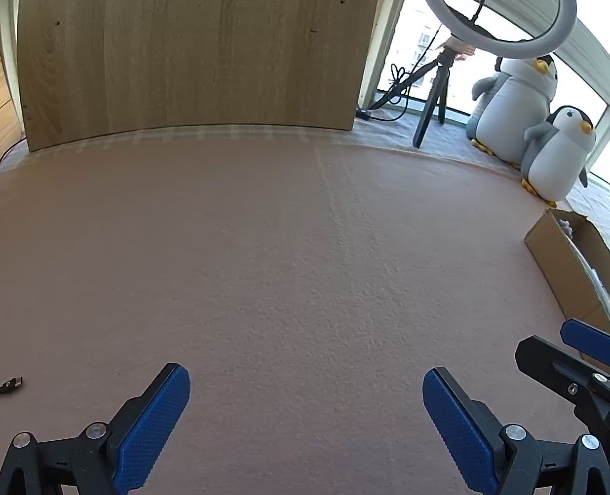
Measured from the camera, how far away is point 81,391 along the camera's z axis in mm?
159

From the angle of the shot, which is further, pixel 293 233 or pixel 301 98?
pixel 301 98

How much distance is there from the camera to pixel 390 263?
0.937 ft

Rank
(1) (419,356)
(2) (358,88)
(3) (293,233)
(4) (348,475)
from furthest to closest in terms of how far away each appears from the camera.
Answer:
1. (2) (358,88)
2. (3) (293,233)
3. (1) (419,356)
4. (4) (348,475)

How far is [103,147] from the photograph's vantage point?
35.4cm

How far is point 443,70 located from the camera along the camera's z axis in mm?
421

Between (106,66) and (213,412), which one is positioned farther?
(106,66)

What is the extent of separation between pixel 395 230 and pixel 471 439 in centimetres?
26.8

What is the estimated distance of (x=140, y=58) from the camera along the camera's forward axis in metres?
0.321

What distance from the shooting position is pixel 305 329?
0.227m

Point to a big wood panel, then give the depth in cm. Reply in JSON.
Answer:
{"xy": [192, 37], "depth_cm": 32.3}

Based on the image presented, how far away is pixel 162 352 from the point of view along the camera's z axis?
0.638 ft

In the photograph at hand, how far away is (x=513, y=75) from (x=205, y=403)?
2.359ft

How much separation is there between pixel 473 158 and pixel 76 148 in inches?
27.03

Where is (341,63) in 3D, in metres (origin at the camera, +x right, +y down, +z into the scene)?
(0.052, -0.273, 0.386)

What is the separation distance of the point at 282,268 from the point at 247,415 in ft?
0.415

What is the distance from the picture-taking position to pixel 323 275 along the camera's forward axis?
0.263 meters

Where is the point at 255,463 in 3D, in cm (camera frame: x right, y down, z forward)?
(-3.2, 13.6, 15.6)
